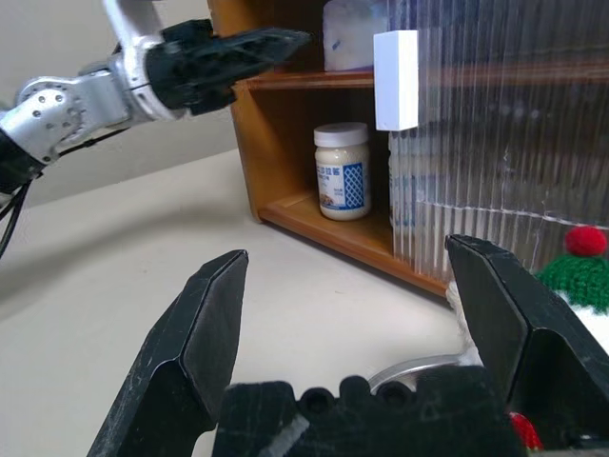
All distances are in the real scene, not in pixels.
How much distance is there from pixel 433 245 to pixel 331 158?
13.9cm

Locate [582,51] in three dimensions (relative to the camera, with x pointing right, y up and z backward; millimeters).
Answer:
(133, 83, -173)

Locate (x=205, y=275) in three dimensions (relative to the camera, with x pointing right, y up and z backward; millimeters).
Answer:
(-22, -11, -89)

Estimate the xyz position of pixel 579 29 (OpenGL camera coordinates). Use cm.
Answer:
(13.0, 9.3, -17.2)

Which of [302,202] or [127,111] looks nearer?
[127,111]

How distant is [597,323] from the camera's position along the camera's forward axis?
11.3 centimetres

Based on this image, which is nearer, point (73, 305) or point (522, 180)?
point (522, 180)

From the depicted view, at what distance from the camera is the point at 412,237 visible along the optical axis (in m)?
0.276

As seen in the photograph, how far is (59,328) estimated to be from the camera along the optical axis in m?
0.274

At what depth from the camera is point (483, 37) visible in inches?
7.93

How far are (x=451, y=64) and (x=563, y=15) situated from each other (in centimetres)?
5.6

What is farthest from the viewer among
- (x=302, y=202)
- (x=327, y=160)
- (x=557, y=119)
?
(x=302, y=202)

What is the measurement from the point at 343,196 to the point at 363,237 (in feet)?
0.166

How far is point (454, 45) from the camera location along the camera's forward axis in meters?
0.213

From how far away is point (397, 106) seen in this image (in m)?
0.226

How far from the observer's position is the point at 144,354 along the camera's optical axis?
6.7 centimetres

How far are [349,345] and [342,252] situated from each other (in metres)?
0.110

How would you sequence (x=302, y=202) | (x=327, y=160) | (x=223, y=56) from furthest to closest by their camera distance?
(x=302, y=202), (x=327, y=160), (x=223, y=56)

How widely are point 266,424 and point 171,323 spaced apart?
2.8 centimetres

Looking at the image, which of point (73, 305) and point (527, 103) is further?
point (73, 305)

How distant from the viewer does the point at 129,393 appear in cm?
6.1

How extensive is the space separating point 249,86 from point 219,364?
0.356 meters

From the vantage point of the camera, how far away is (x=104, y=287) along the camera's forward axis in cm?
32.5
